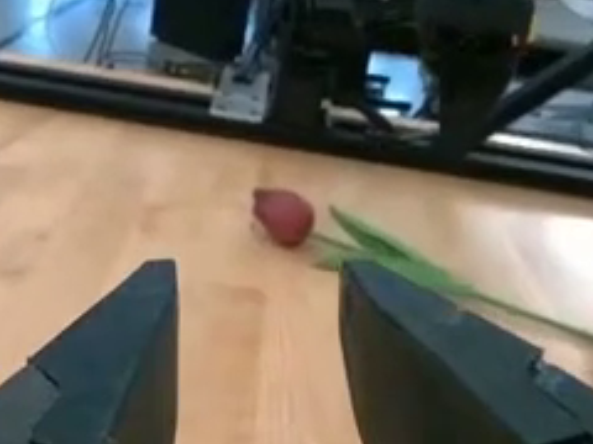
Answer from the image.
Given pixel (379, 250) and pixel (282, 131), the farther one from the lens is pixel (282, 131).
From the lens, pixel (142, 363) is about 3.0 inches away.
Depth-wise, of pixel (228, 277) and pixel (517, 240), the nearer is pixel (228, 277).
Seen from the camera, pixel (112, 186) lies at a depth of 23.7 inches.
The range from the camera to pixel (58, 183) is 23.2 inches.
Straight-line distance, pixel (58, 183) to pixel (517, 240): 14.1 inches.
